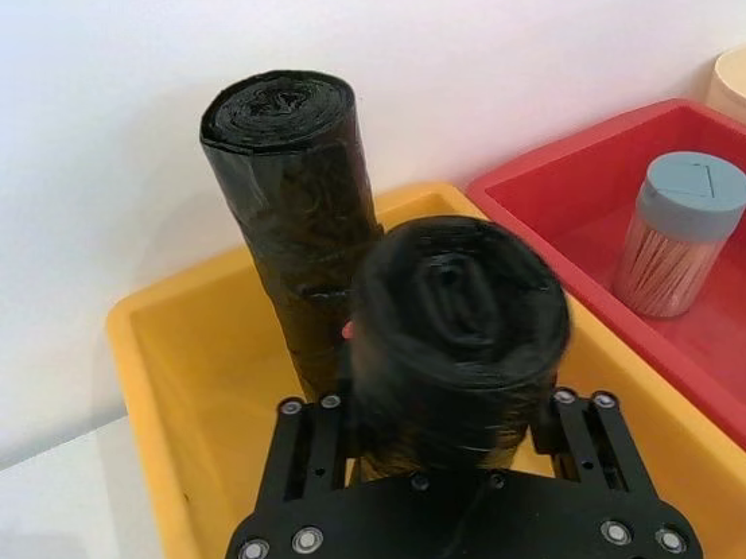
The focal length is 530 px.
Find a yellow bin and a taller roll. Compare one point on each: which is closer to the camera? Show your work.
Yellow bin: at (198, 346), depth ≈ 26.5 cm
Taller roll: at (279, 131), depth ≈ 14.9 cm
Depths: 14.9 < 26.5
Closer: taller roll
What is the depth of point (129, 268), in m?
0.236
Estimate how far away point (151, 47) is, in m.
0.187
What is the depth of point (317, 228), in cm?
16.6
